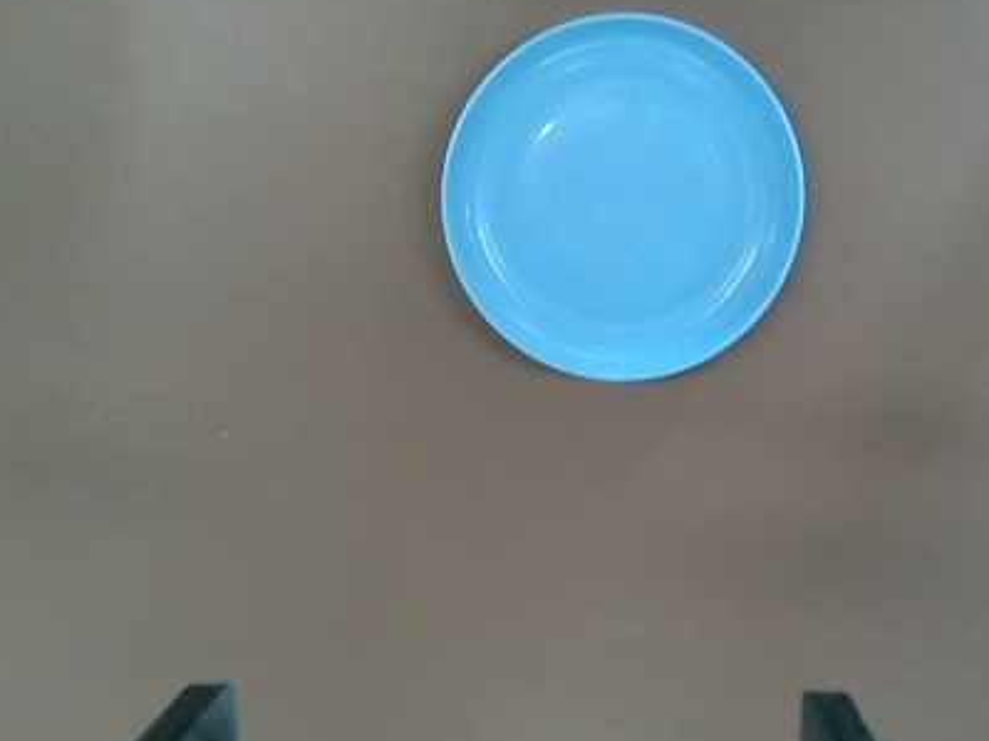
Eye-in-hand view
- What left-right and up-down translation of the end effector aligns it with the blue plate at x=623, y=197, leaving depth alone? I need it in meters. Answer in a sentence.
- You'd go 0.033 meters to the right and 0.110 meters up.
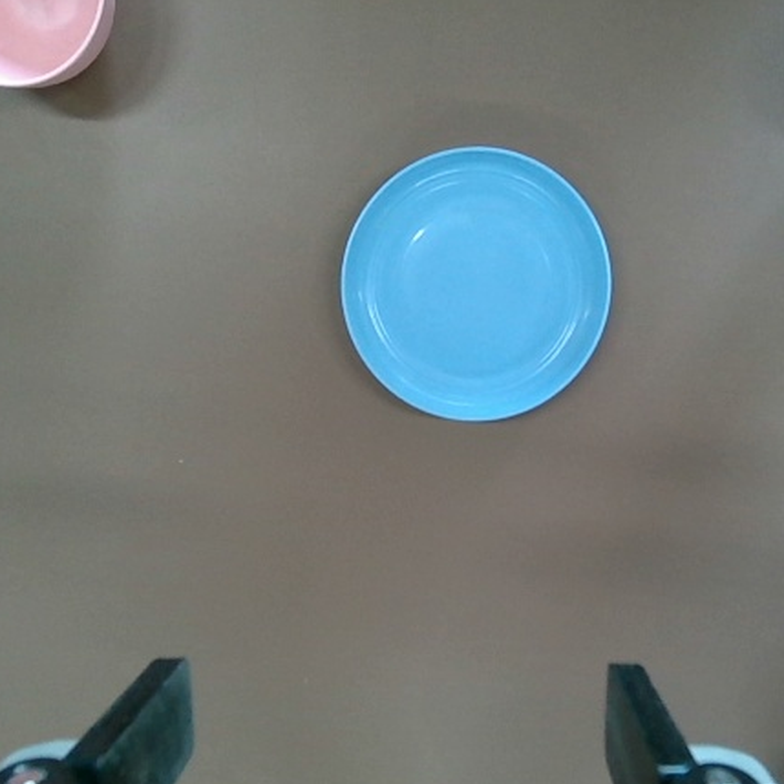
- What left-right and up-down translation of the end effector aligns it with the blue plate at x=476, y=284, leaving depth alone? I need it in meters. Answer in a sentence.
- You'd go 0.033 meters to the right and 0.121 meters up.
